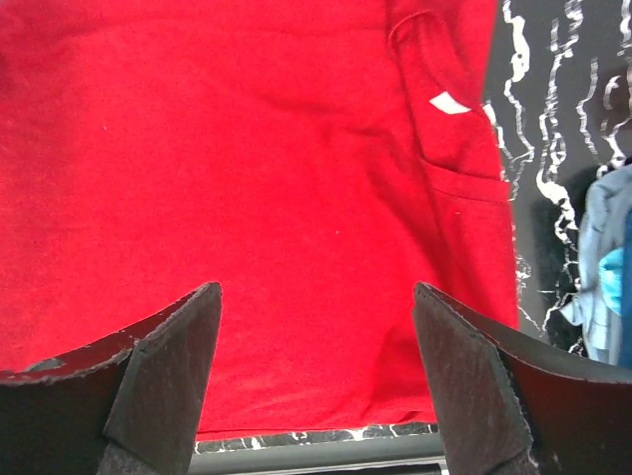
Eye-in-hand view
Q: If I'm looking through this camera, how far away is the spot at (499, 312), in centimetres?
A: Around 33.8 centimeters.
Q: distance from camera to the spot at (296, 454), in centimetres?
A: Roughly 39.8 centimeters.
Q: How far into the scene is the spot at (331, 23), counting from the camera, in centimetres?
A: Approximately 33.1 centimeters.
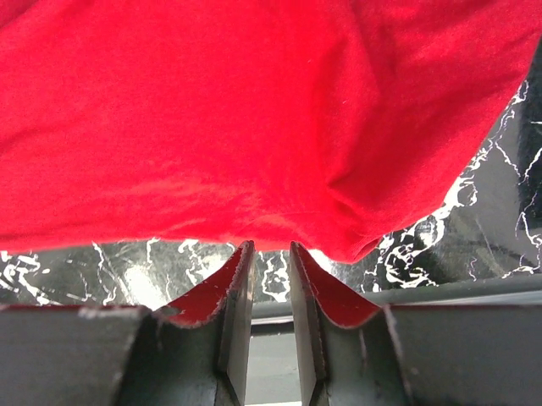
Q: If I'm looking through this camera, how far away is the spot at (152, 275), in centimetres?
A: Around 28.5 centimeters.
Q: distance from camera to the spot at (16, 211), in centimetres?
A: Roughly 24.7 centimeters.
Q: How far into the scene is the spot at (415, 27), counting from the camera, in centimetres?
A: Approximately 17.4 centimeters.
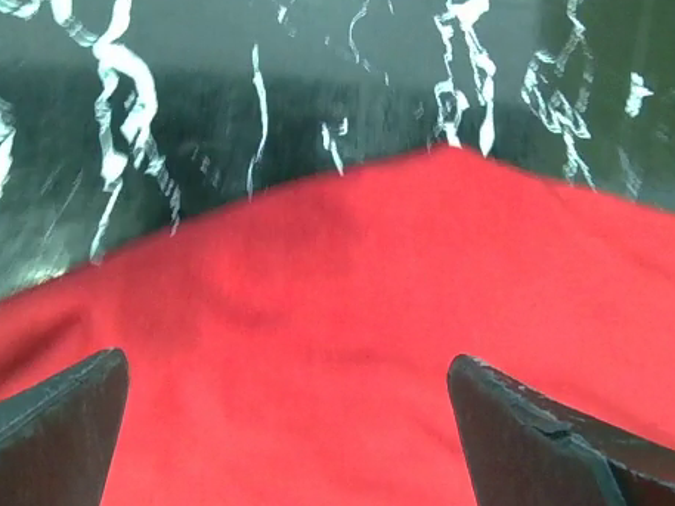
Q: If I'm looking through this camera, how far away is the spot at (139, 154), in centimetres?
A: Around 20.9 centimeters.
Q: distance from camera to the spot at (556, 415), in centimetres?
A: Roughly 10.0 centimeters.
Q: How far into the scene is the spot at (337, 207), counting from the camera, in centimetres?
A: Approximately 22.9 centimeters.
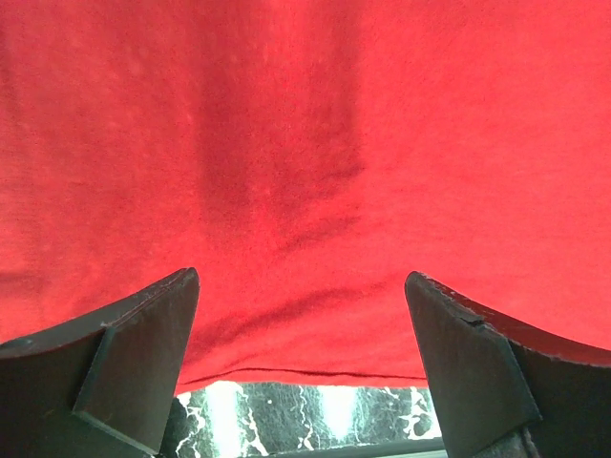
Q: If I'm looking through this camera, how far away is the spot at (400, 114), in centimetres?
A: Around 18.3 centimeters.
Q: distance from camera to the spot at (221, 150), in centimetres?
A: Roughly 18.2 centimeters.
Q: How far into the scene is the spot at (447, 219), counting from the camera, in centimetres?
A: Approximately 20.7 centimeters.
